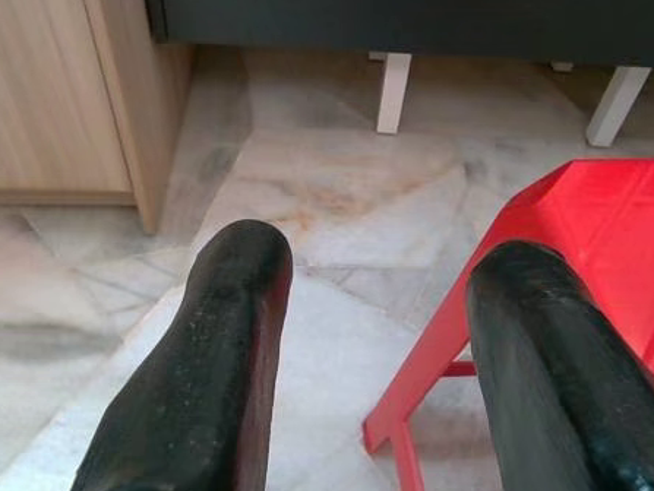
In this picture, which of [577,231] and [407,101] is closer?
[577,231]

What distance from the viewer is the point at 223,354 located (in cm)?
6.6

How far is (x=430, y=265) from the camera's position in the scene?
0.879 metres

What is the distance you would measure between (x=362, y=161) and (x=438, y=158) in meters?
0.138

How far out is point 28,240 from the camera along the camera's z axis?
85.2 centimetres

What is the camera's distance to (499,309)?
0.293 feet

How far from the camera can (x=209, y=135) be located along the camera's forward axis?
3.393ft

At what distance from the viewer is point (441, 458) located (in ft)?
2.258

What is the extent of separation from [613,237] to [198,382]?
0.306m

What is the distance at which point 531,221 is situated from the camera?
345 millimetres

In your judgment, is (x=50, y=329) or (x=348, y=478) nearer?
(x=348, y=478)

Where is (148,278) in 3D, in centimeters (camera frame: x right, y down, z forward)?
(-24.7, 4.6, 82.4)

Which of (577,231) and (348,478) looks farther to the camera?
(348,478)

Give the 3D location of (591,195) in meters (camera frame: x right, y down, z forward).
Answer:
(0.154, -0.029, 0.340)

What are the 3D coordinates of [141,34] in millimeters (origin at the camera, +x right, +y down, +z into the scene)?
(-239, -273, 760)

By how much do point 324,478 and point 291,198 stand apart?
44.5cm

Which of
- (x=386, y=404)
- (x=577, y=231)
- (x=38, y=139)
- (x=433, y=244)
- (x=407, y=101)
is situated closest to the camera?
(x=577, y=231)

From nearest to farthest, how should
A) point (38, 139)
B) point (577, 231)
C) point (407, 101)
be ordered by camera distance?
point (577, 231) → point (38, 139) → point (407, 101)

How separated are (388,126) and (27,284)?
0.636 metres

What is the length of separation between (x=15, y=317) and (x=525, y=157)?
859mm

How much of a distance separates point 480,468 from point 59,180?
647 millimetres

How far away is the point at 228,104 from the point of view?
43.10 inches

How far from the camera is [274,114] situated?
3.567ft
